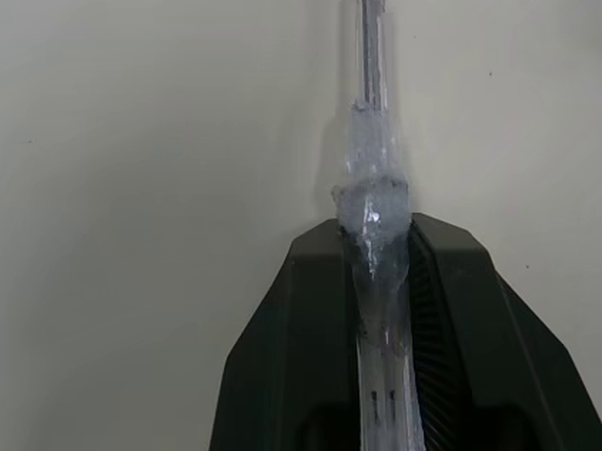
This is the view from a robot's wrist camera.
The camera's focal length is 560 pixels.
From the camera, how far is the spot at (578,63)? A rough figure will do. Answer in a sentence. Answer: It's roughly 0.11 m from the lens.
Need to know the nearer one: the spot at (438,297) or the spot at (377,100). Answer in a sentence. Answer: The spot at (438,297) is closer.
What's the camera's distance to the spot at (257,266)? A rough figure will do. Tell me briefly. Answer: 0.11 m.
Find the distance between the spot at (278,239) and the camera. A rough figure will do. Answer in a sentence. Answer: I'd say 0.11 m.
